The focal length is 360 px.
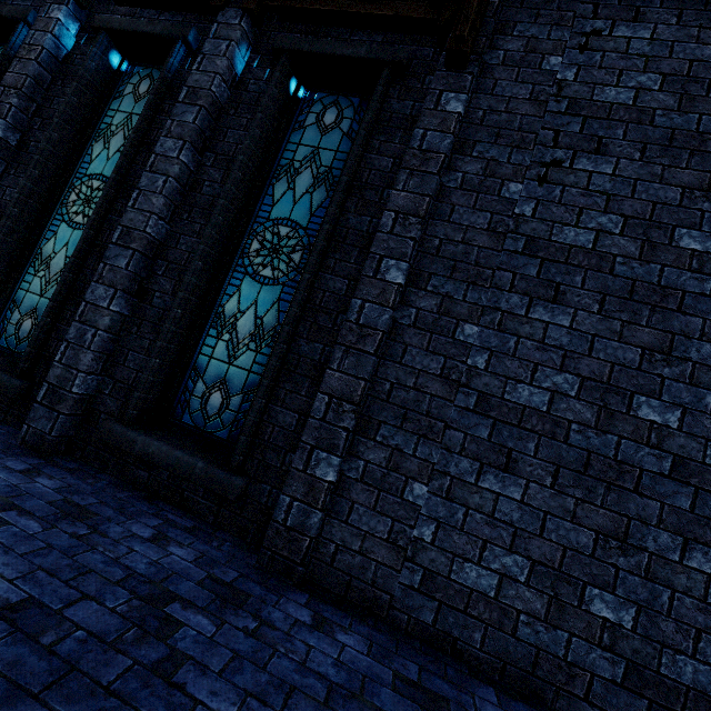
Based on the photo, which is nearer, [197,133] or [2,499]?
[2,499]

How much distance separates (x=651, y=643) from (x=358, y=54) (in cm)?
624

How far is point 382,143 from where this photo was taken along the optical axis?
4070 mm

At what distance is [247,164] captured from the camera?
14.2ft

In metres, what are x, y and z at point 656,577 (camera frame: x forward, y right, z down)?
(2.68, 2.26, 1.67)

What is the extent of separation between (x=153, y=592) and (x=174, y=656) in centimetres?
55

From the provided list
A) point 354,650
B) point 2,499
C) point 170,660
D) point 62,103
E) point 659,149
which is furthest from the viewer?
point 62,103

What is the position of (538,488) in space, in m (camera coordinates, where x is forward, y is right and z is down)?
(2.93, 1.51, 1.09)

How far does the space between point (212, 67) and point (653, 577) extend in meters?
6.81

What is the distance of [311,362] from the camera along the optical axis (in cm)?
370

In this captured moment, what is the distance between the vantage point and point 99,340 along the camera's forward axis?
12.9ft

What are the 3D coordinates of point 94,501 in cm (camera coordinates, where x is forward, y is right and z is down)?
(321, -235, 132)

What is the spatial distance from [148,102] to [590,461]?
650cm

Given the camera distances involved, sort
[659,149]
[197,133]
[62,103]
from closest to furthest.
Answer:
[659,149] → [197,133] → [62,103]

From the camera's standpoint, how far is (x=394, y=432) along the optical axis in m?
3.22

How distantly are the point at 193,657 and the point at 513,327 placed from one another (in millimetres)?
3267

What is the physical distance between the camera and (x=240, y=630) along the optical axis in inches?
90.0

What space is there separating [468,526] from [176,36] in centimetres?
688

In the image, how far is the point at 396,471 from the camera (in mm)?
3150

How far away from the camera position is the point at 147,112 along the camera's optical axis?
4684mm

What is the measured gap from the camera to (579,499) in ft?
9.39

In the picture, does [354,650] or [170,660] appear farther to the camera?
[354,650]

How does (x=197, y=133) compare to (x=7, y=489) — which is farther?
(x=197, y=133)
